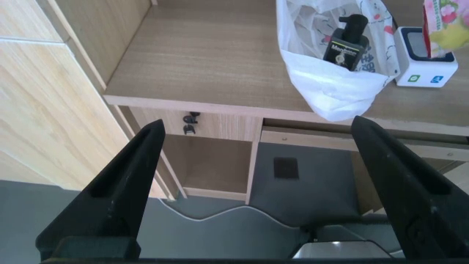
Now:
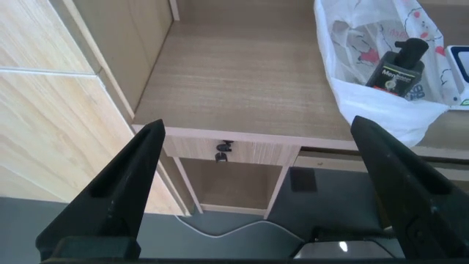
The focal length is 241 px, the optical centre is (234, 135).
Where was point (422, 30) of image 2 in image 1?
[375, 12]
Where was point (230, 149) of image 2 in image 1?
[196, 122]
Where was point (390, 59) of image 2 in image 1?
[338, 34]
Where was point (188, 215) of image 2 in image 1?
[172, 199]
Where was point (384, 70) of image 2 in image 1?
[333, 45]
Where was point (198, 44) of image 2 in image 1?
[173, 26]
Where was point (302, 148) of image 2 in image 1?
[265, 121]
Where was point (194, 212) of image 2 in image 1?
[178, 197]
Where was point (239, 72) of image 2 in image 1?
[208, 51]
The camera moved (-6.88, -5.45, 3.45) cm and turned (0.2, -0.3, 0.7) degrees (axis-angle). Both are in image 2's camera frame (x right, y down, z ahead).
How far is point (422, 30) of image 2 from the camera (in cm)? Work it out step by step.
Same point in image 1: (375, 12)
Lens distortion: small
Without the rotation = (375, 12) rotated by (-0.2, 0.3, -0.7) degrees = (375, 11)
Shift in x = 375 - 422 = -47 px
Pixels from centre = 375 - 234 = 141 px
Depth = (focal length * move right - pixels from centre * move ahead) / shift = (241 * (-6.88) - 141 * 3.45) / (-47) = (-1658.08 - 486.45) / (-47) = -2144.53 / (-47) = 45.6 cm
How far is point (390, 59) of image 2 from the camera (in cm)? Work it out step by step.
Same point in image 1: (338, 34)
Lens distortion: small
Without the rotation = (338, 34) rotated by (-0.2, 0.3, -0.7) degrees = (338, 33)
Shift in x = 338 - 390 = -52 px
Pixels from centre = 338 - 234 = 104 px
Depth = (focal length * move right - pixels from centre * move ahead) / shift = (241 * (-6.88) - 104 * 3.45) / (-52) = (-1658.08 - 358.8) / (-52) = -2016.88 / (-52) = 38.8 cm
